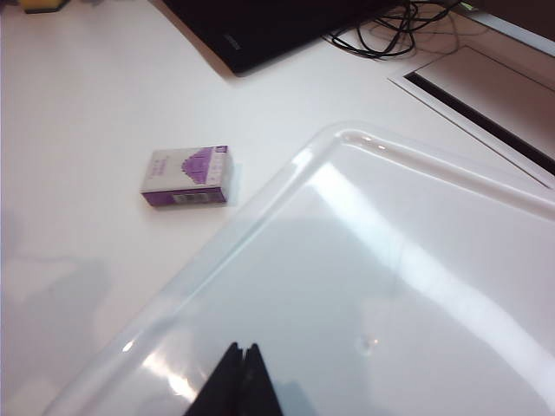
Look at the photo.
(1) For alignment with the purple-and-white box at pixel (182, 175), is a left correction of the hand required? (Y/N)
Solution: Y
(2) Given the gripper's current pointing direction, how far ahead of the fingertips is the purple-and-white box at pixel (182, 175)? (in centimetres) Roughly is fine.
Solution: approximately 26 centimeters
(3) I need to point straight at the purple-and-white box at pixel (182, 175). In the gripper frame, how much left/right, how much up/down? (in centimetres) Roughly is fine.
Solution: left: 9 centimeters, down: 8 centimeters
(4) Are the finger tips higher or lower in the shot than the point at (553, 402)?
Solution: higher
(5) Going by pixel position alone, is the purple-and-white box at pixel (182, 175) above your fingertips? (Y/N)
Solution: Y
